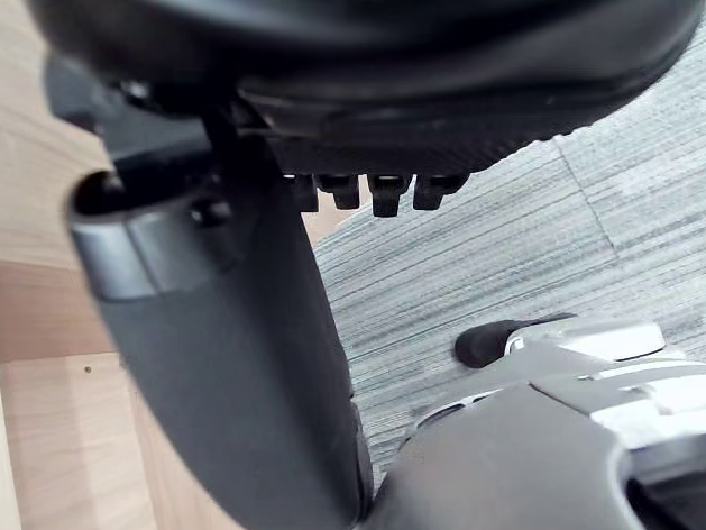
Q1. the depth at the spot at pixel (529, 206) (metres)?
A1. 0.579 metres

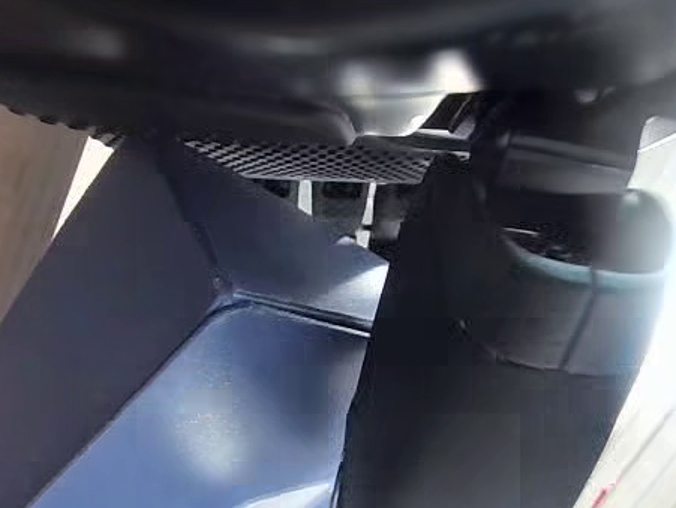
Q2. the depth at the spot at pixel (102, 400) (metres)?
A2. 0.079 metres

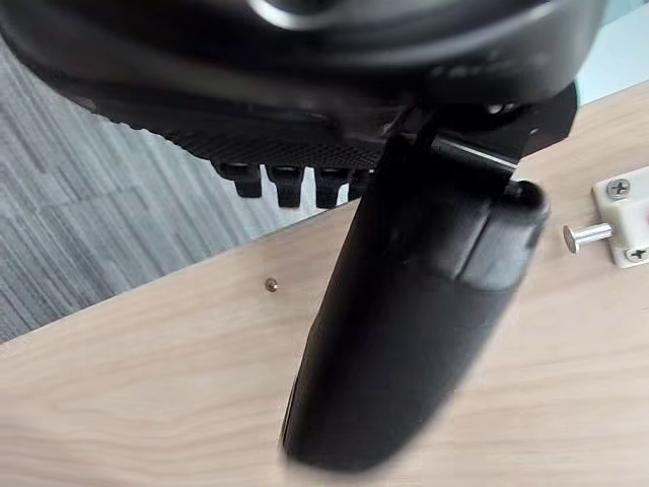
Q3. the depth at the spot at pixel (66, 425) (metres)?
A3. 0.295 metres

